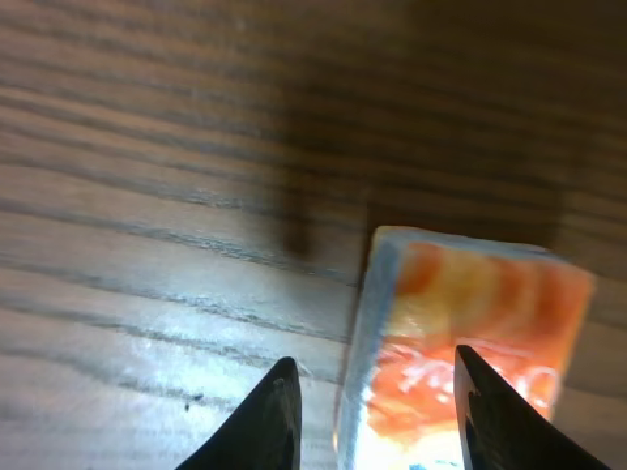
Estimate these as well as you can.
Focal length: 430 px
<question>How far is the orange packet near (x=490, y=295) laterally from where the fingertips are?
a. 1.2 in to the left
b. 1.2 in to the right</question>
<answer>b. 1.2 in to the right</answer>
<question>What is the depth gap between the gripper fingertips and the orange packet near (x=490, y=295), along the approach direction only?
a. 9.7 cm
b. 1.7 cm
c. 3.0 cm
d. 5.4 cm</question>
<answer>b. 1.7 cm</answer>
